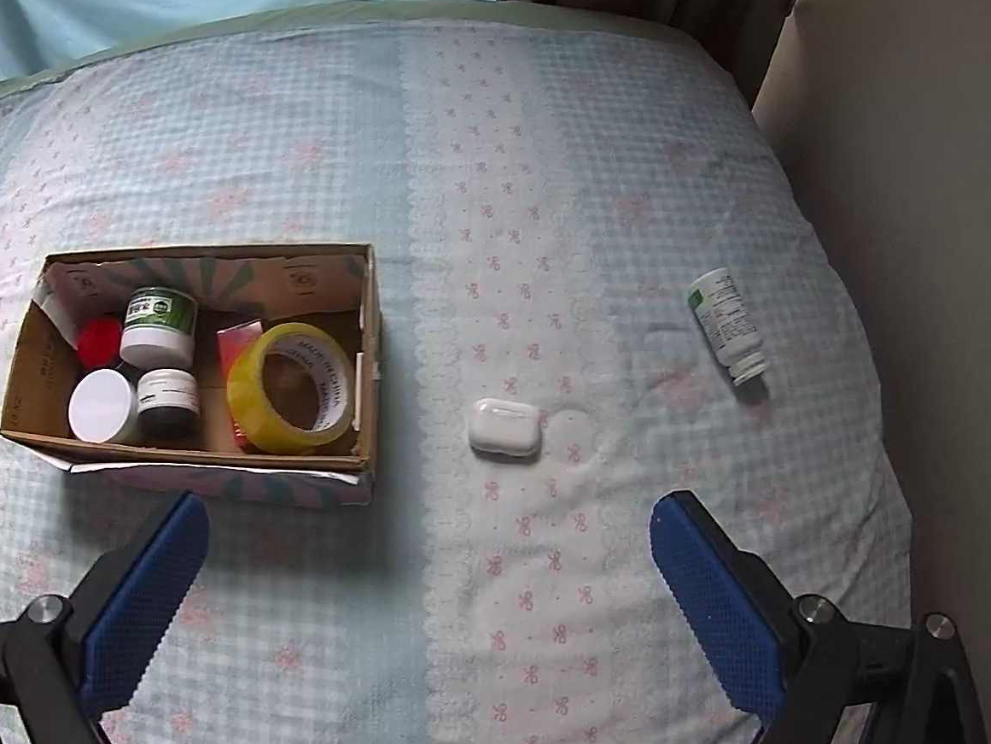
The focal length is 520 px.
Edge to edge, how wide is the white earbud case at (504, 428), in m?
Best guess: 0.059 metres.

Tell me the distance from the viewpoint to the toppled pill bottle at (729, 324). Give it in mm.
Its depth is about 421 millimetres.

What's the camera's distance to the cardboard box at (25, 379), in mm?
It's roughly 356 millimetres from the lens.

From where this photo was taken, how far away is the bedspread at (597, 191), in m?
I'd estimate 0.530 metres.

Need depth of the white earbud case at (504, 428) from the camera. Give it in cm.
Close to 41.6 centimetres.

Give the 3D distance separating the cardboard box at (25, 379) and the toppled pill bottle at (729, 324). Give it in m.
Just about 0.630 metres.

